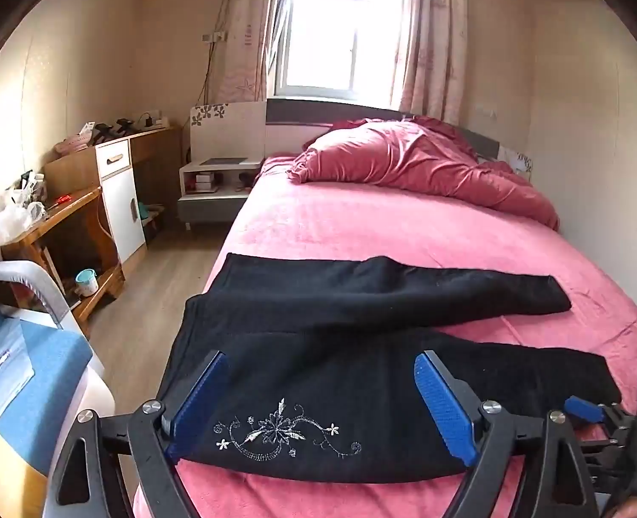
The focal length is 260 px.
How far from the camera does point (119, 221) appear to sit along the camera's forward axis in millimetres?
1049

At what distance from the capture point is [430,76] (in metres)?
1.479

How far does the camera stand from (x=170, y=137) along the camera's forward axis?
1.575 meters

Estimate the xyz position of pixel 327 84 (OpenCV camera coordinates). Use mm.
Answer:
(63, -1332, 1673)

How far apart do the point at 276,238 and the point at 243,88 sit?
1.452 meters

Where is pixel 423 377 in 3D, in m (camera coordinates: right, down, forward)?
(0.047, 0.052, 0.101)

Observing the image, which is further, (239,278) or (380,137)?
(380,137)

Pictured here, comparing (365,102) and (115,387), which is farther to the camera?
(365,102)

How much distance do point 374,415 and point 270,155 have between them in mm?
1747

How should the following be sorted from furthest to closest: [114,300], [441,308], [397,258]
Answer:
[114,300]
[397,258]
[441,308]

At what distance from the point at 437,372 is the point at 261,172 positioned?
1.347 meters

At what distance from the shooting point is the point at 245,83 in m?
1.427

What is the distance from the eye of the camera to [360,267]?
1.540 feet

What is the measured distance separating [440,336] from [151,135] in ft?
6.320

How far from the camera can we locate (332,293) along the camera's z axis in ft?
1.243

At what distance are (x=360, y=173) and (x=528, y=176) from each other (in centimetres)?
201.8

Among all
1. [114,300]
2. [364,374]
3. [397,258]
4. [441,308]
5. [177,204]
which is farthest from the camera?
[177,204]

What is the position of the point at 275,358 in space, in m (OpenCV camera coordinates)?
(-0.053, 0.119, 0.298)

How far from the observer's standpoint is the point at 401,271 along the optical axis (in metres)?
0.470

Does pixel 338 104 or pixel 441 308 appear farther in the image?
pixel 338 104

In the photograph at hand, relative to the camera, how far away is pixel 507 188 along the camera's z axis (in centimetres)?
109.0

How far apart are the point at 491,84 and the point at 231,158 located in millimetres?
2291

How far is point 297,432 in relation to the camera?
225 mm
